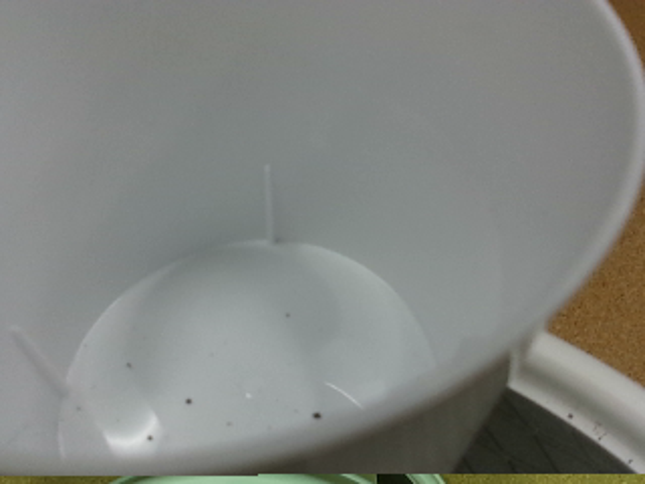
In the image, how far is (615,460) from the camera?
0.507ft

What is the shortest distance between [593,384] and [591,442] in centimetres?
1.5

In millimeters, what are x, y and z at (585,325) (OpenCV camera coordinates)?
(164, 55, 402)

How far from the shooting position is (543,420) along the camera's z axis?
161 millimetres

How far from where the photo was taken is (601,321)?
1.328ft

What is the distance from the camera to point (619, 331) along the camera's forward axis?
39.9cm

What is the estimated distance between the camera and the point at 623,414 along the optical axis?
15.5 centimetres

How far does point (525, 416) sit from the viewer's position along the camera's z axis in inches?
6.37

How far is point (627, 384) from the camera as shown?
0.158 metres

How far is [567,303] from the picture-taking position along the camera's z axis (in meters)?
0.413

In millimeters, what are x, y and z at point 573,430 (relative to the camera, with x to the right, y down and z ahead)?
(62, 48, 160)

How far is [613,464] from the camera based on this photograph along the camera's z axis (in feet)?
0.505

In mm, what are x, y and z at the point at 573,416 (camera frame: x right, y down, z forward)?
(62, 45, 161)
